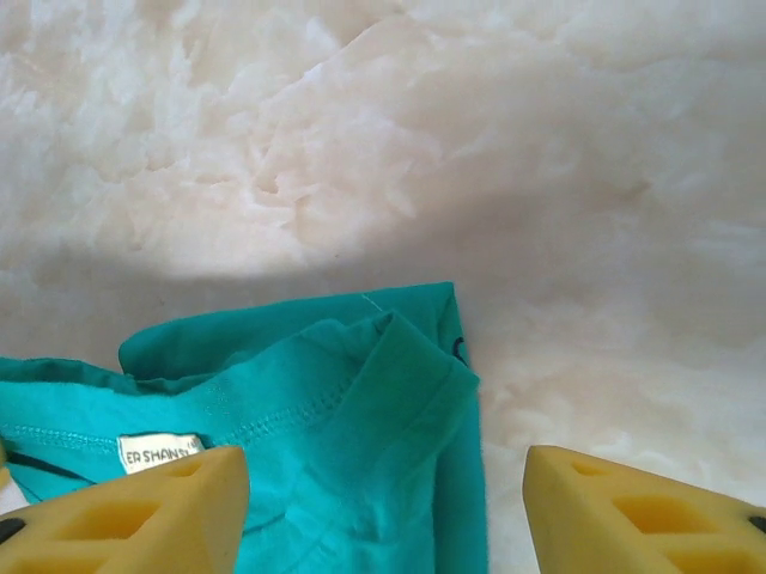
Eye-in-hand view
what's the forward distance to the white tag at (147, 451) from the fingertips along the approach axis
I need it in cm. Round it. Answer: 4 cm
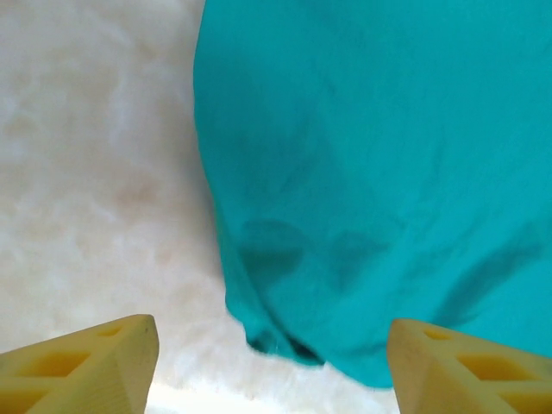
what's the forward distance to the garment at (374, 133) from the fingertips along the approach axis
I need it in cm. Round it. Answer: 15 cm
